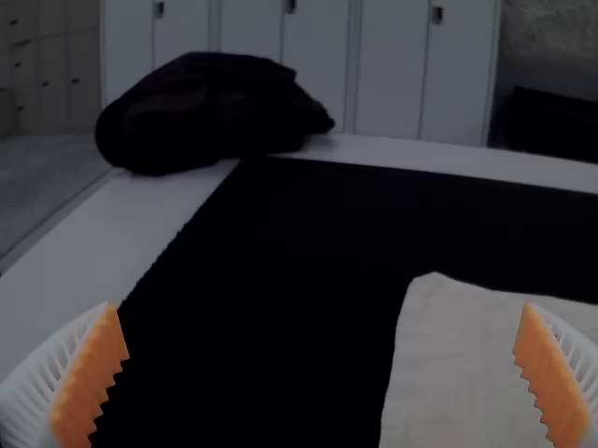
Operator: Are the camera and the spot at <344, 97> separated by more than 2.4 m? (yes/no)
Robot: Yes.
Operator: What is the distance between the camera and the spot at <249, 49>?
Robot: 3.41 m.
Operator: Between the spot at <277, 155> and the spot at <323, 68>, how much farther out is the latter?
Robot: 2.44 m.
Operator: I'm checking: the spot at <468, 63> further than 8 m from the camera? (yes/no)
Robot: No.
